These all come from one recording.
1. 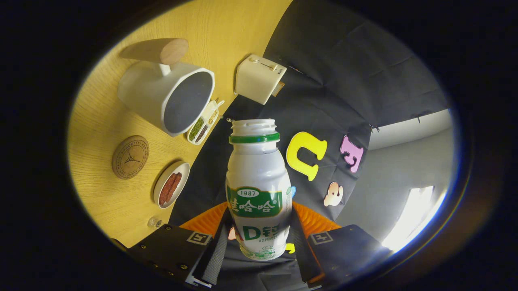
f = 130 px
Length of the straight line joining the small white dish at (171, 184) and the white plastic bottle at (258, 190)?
17 inches
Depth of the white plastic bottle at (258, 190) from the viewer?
3 inches
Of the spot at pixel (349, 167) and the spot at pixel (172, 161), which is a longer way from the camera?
the spot at pixel (349, 167)
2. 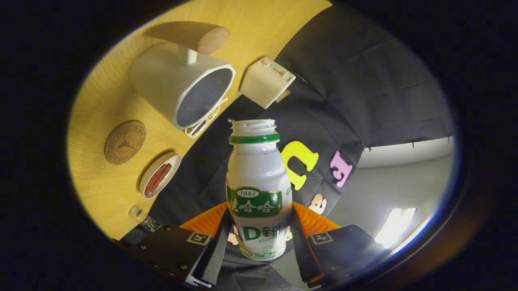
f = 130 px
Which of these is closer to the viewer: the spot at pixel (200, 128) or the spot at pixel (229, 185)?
the spot at pixel (229, 185)
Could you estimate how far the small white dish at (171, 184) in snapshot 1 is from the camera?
15 inches
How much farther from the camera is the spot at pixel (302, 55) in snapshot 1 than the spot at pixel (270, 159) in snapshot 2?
27 inches
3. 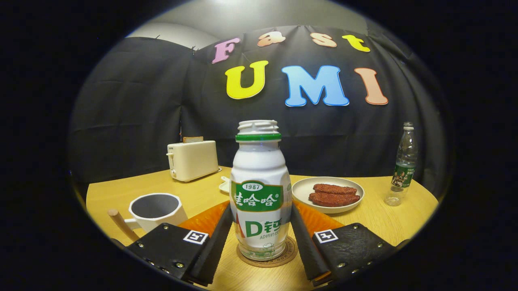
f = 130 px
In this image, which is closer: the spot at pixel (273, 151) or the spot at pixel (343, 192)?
the spot at pixel (273, 151)
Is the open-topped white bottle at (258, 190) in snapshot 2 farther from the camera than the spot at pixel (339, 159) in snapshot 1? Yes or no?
no
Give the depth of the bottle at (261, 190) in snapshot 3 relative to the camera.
4 inches
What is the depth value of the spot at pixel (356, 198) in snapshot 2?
67 inches
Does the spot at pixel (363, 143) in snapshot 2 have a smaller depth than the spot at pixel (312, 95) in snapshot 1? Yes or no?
no
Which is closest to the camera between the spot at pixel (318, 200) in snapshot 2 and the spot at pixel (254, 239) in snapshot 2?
the spot at pixel (254, 239) in snapshot 2
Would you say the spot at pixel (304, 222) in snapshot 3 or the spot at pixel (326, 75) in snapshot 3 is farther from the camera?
the spot at pixel (326, 75) in snapshot 3
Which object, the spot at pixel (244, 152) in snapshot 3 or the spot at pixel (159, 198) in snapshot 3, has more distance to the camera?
the spot at pixel (159, 198) in snapshot 3
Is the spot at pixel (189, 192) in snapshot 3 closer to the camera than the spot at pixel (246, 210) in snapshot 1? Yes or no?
no
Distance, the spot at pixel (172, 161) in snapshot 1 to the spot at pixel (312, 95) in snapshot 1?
45 inches
